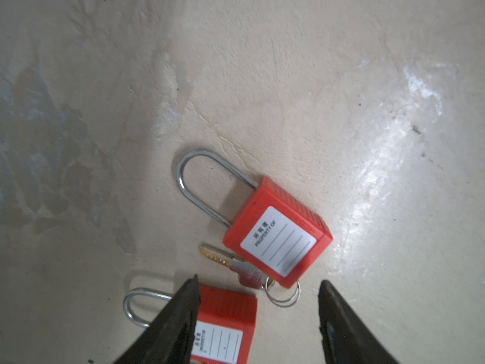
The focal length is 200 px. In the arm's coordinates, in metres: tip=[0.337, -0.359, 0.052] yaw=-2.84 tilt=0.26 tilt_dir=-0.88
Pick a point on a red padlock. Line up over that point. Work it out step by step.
Red padlock: at (276, 226)
Spot straight below the gripper: (260, 269)
Error right in the picture ≈ 0.009 m
Error up in the picture ≈ 0.023 m
Picture right, in the arm's axes = (cos(yaw), sin(yaw)) = (cos(-2.84), sin(-2.84)) = (-0.955, -0.297)
Picture up, in the arm's axes = (-sin(yaw), cos(yaw)) = (0.297, -0.955)
Move = error right × picture right + error up × picture up = 0.009 × (-0.955, -0.297) + 0.023 × (0.297, -0.955) = (-0.002, -0.025) m
Goal = tip + move = (0.337, -0.359) + (-0.002, -0.025) = (0.335, -0.384) m
Length of the move = √((-0.002)² + (-0.025)²) = 0.025 m
Lined up before moving (within 0.02 m)? 0.025 ≥ 0.02, so no
